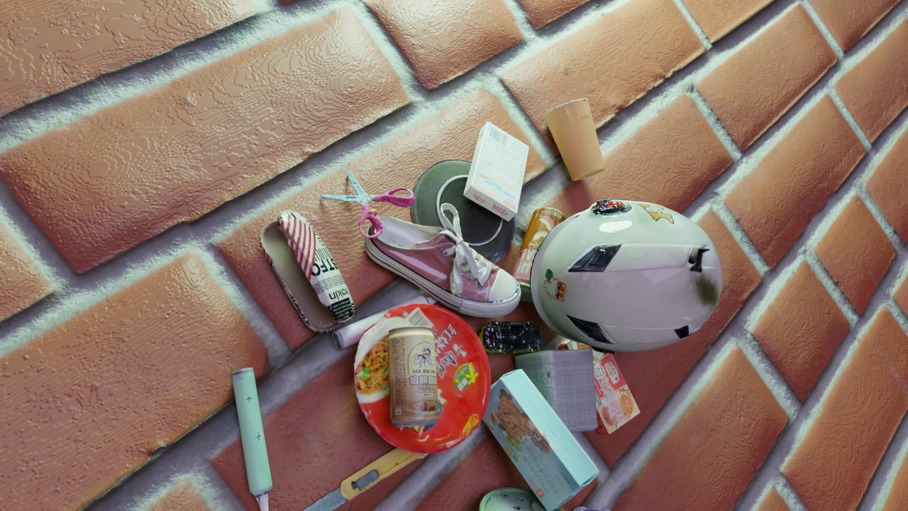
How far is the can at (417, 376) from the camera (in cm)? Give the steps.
Edge pixels: (411, 326), (416, 426)
Actual size parallel to the image plane ≈ 12.1 cm
Size in pixels = √((416 - 411)² + (426 - 326)²) = 100 px
Focal length ≈ 650 px
Depth = focal length · actual size / size in pixels = 650 · 12.1 / 100 = 78.7 cm
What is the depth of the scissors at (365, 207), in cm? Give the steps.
Edge pixels: (325, 195), (374, 238)
Actual size parallel to the image plane ≈ 9.0 cm
Size in pixels = √((374 - 325)² + (238 - 195)²) = 65 px
Depth = focal length · actual size / size in pixels = 650 · 9.0 / 65 = 90.0 cm
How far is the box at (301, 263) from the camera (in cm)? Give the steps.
Edge pixels: (278, 215), (342, 324)
Actual size parallel to the image plane ≈ 16.4 cm
Size in pixels = √((342 - 278)² + (324 - 215)²) = 126 px
Depth = focal length · actual size / size in pixels = 650 · 16.4 / 126 = 84.6 cm
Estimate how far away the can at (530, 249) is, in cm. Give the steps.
Edge pixels: (558, 210), (521, 300)
Actual size parallel to the image plane ≈ 15.1 cm
Size in pixels = √((558 - 521)² + (300 - 210)²) = 97 px
Depth = focal length · actual size / size in pixels = 650 · 15.1 / 97 = 101.2 cm
